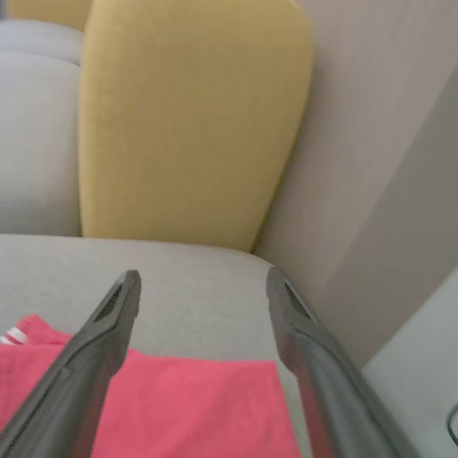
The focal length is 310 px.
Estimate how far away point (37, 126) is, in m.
0.666
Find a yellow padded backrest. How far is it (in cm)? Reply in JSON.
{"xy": [196, 75], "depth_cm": 37.4}
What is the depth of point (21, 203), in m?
0.492
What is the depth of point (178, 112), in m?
0.395
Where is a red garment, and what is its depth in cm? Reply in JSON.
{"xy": [191, 408], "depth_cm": 21.0}
